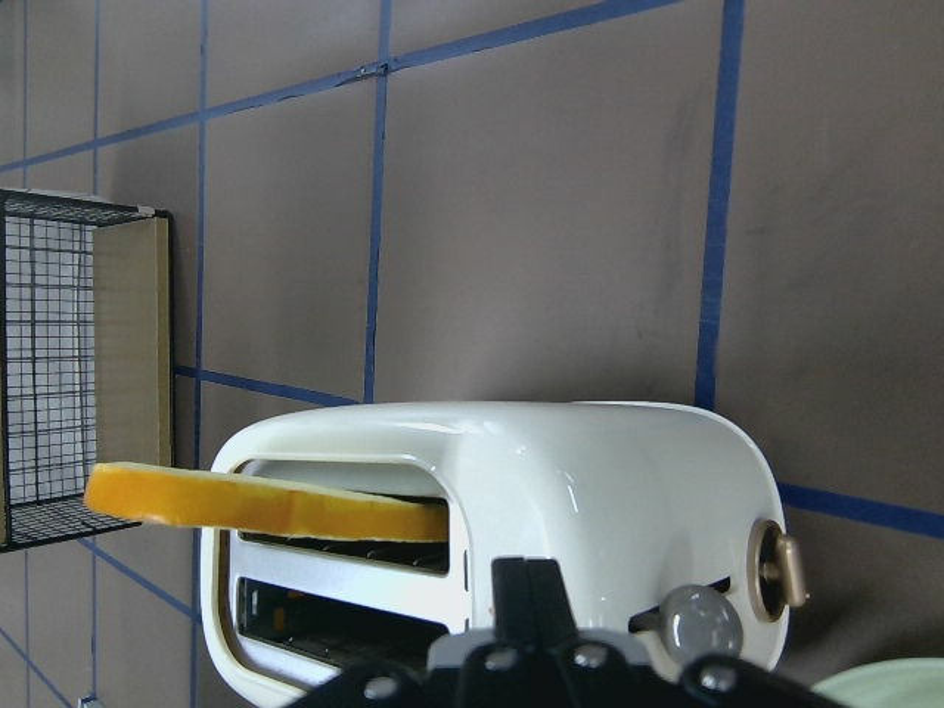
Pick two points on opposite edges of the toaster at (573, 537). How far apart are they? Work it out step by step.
True size: about 25.7 cm
Edge pixels: (201, 564), (782, 522)
Apparent size = sqrt((782 - 201)^2 + (564 - 522)^2) = 583 px
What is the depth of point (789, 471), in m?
0.311
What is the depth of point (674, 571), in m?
0.213
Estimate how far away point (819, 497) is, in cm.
30.4
